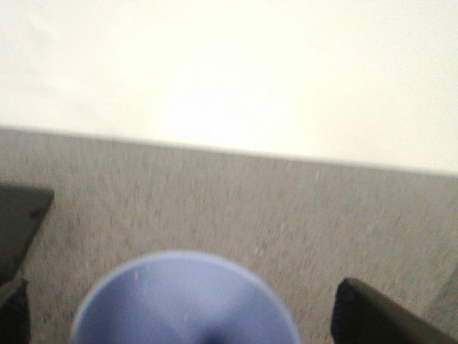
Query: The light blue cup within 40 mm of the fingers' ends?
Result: No
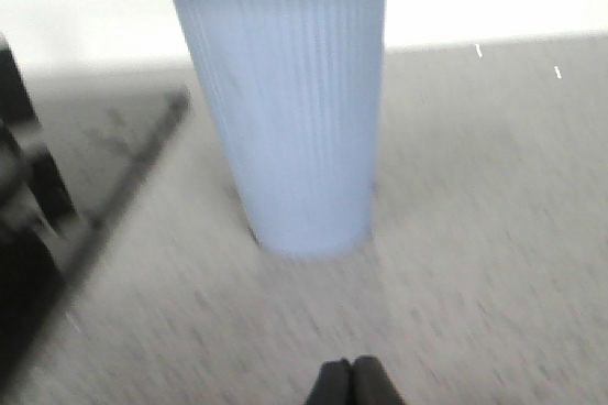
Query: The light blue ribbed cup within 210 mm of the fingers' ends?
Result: Yes
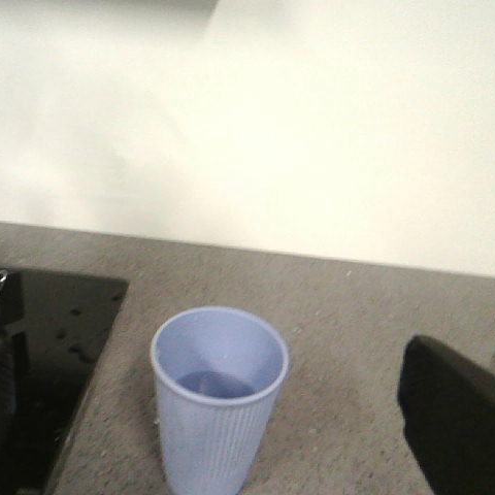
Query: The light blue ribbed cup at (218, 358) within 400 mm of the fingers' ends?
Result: Yes
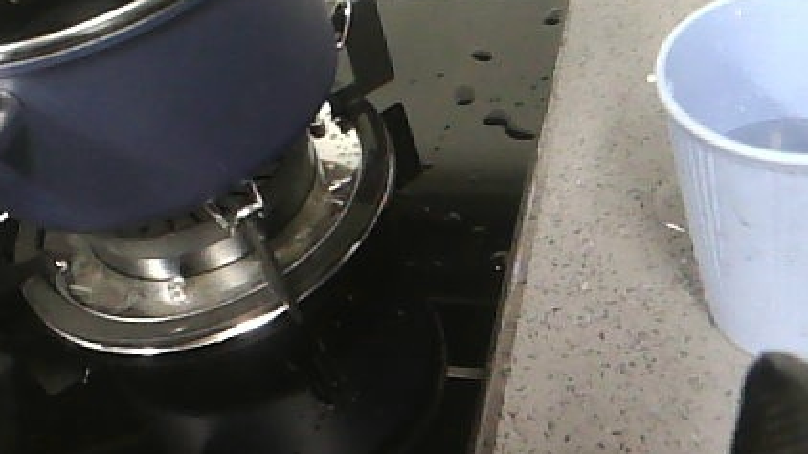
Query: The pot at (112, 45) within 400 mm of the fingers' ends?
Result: Yes
